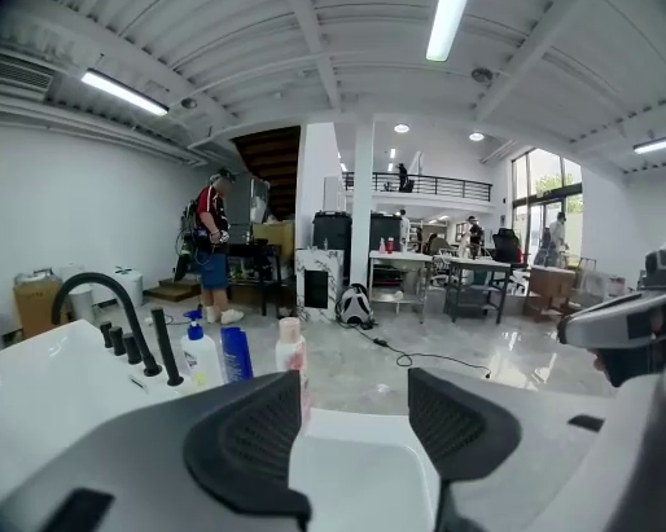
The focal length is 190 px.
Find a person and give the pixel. <213, 246>
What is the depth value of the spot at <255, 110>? Somewhere near 2.54 meters.
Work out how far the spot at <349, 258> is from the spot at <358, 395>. I'd say 2.07 meters.
